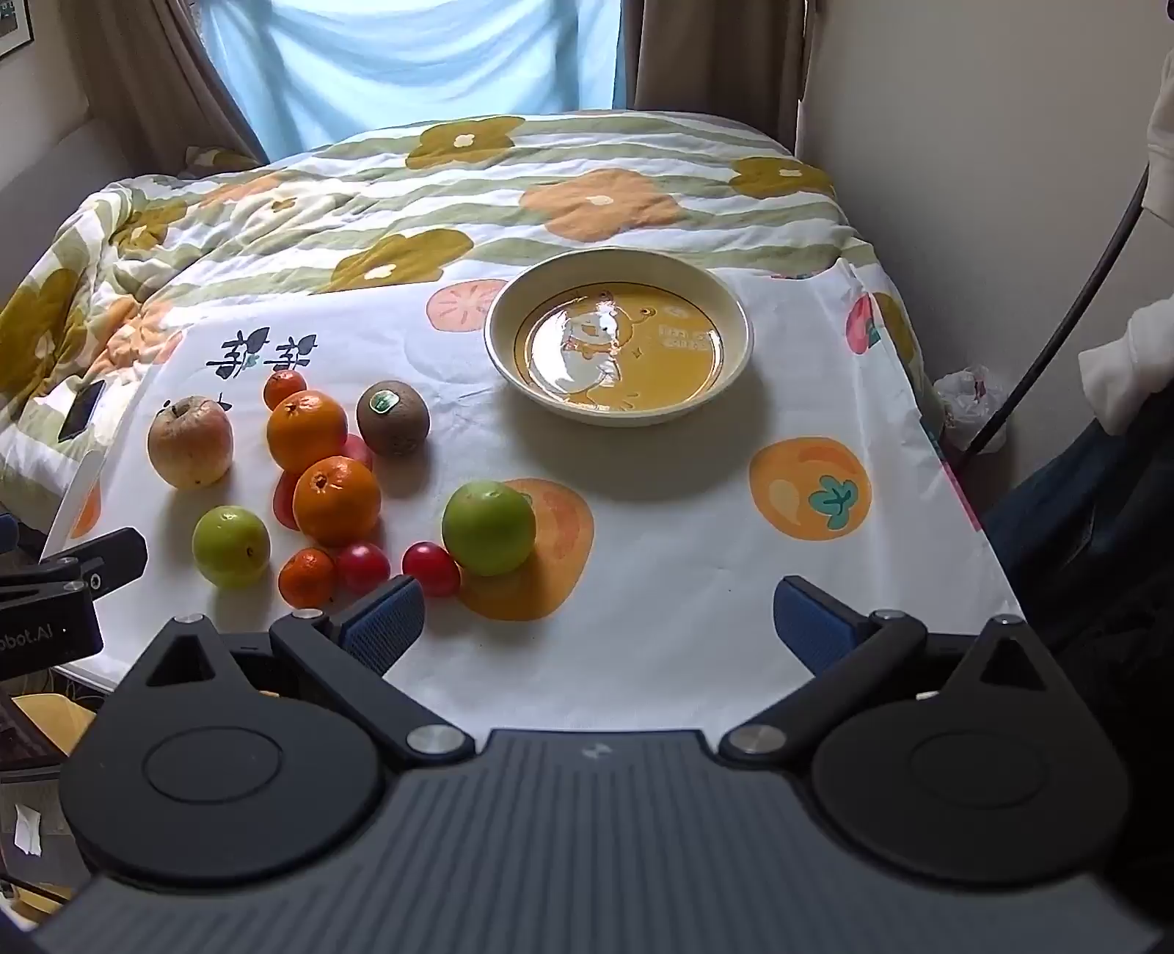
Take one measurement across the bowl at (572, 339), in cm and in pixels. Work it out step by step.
Physical span ≈ 19.8 cm
Opposite edges: (484, 327), (751, 347)
Span in pixels = √((751 - 484)² + (347 - 327)²) = 268 px
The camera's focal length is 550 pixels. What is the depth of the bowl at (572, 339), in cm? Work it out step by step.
Depth = focal length · physical span / span in pixels = 550 · 19.8 / 268 = 40.6 cm
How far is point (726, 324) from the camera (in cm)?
42.2
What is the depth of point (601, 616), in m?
0.300
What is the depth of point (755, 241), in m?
0.851
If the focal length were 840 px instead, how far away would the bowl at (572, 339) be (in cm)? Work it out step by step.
Depth = focal length · physical span / span in pixels = 840 · 19.8 / 268 = 62.1 cm
